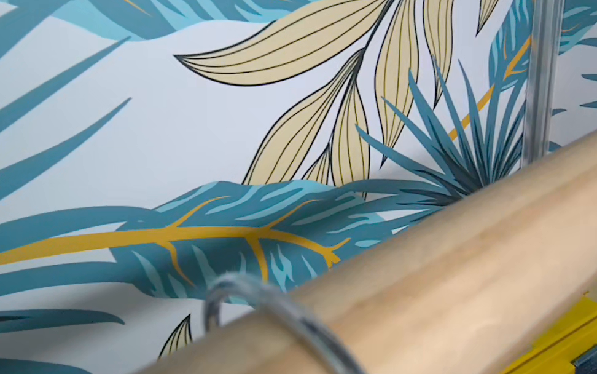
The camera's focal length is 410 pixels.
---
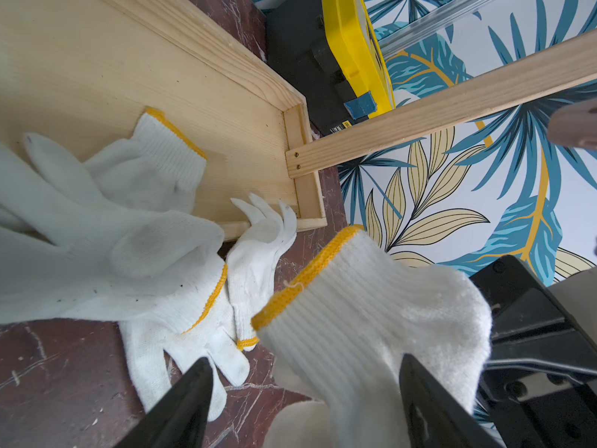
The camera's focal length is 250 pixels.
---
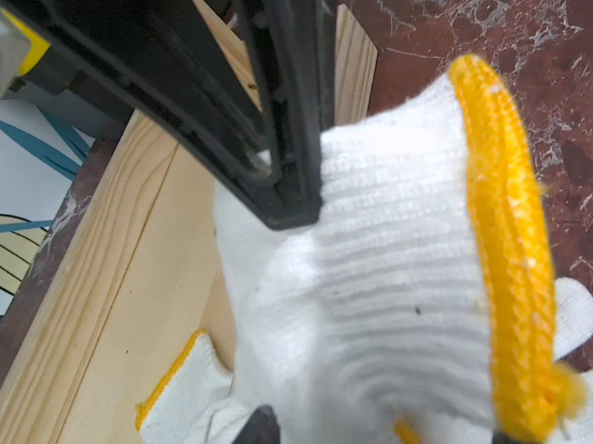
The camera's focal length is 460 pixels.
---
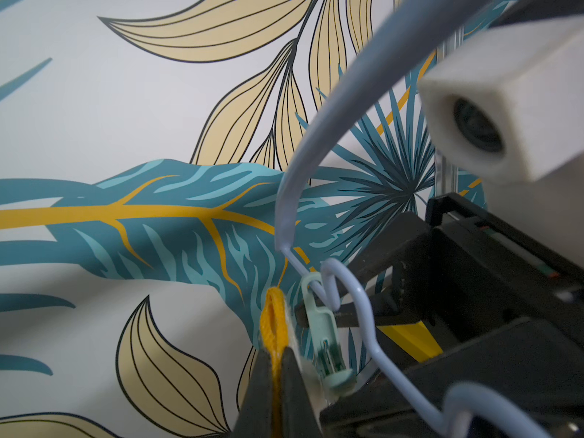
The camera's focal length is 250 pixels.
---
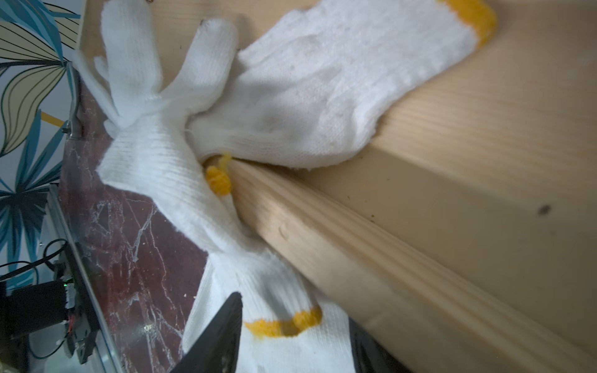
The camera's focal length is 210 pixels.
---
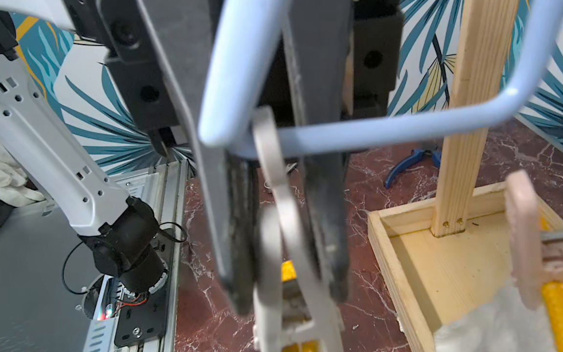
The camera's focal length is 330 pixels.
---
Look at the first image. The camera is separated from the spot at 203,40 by 39.5 centimeters.
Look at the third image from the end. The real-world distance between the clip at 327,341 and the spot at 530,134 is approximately 11.1 centimeters.
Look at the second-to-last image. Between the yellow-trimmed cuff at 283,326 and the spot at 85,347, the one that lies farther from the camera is the spot at 85,347.
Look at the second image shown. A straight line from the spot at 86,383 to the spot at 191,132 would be 24.0 centimeters long.
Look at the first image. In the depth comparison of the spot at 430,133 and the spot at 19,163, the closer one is the spot at 19,163.
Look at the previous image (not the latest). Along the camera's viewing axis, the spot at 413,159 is 9.1 centimeters out.
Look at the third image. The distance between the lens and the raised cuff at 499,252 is 7.0 centimeters.
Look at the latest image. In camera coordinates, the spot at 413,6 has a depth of 67.8 centimeters.
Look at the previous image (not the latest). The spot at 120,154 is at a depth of 9.5 centimeters.
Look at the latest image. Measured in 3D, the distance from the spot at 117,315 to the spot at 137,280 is 6.9 centimeters.
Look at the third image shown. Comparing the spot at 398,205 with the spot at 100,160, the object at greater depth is the spot at 100,160.
